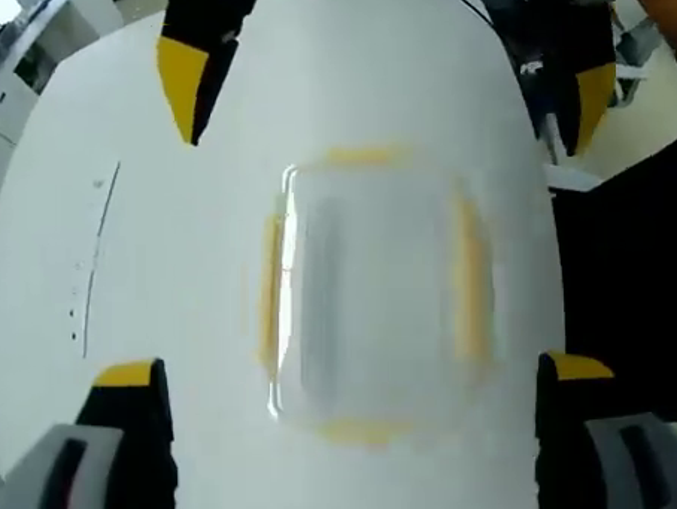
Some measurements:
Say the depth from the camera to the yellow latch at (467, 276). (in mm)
272 mm.

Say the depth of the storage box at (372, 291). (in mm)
282 mm.

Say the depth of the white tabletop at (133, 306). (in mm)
313 mm.

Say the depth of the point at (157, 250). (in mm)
325 mm.

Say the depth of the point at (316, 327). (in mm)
281 mm.

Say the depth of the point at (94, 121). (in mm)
417 mm.

